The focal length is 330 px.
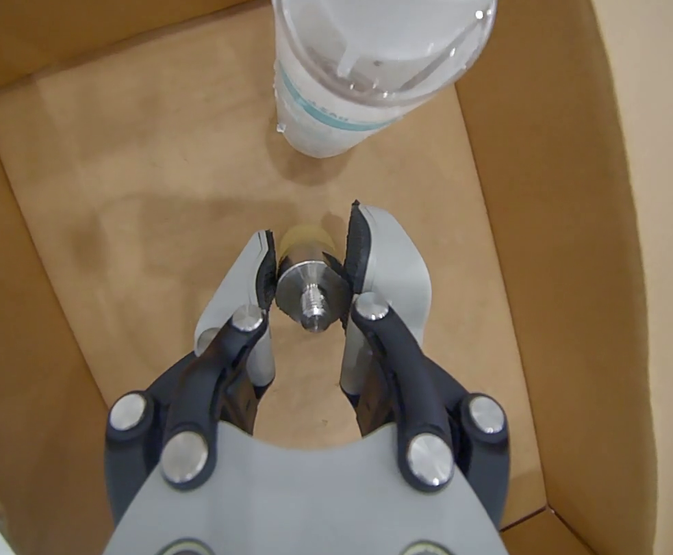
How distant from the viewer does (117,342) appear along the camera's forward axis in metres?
0.15

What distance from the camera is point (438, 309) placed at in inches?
6.73

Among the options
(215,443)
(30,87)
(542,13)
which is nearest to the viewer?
(215,443)

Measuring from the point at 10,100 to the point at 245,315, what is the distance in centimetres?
14.3

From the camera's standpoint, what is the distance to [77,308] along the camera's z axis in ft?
0.47

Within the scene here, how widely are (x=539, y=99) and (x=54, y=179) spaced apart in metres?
0.20

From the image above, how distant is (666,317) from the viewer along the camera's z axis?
0.12m

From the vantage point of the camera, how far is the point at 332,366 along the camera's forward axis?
0.17 meters

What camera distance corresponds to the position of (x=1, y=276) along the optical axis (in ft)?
0.37

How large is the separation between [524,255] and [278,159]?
0.12 meters

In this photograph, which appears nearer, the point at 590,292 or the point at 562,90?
the point at 562,90

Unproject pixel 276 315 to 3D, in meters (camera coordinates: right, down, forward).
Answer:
(-0.029, 0.018, 0.158)

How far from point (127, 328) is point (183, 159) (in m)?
0.08

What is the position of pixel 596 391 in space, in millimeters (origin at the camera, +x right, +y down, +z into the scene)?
(111, 49, 143)

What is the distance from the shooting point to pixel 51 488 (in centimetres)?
11.3

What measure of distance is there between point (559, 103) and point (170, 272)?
0.548 feet

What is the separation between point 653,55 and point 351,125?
0.396 feet

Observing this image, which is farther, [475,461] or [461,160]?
[461,160]

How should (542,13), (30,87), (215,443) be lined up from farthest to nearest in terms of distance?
(30,87) → (542,13) → (215,443)

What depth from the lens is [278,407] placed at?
0.17 metres

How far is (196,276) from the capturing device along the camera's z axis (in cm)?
14.7

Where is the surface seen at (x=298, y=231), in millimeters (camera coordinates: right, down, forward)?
(-17, -19, 138)

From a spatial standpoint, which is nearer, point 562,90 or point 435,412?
point 435,412
